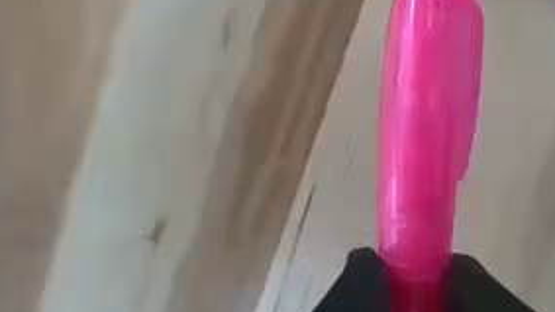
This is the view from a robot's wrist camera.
Is the pink marker at pixel [422, 154] farther from the camera than pixel [50, 2], or is it the other way around?
Answer: Pixel [50, 2] is the farther one.
which of pixel [385, 285] and pixel [295, 87] does the camera see from farther away
Answer: Pixel [295, 87] is more distant.
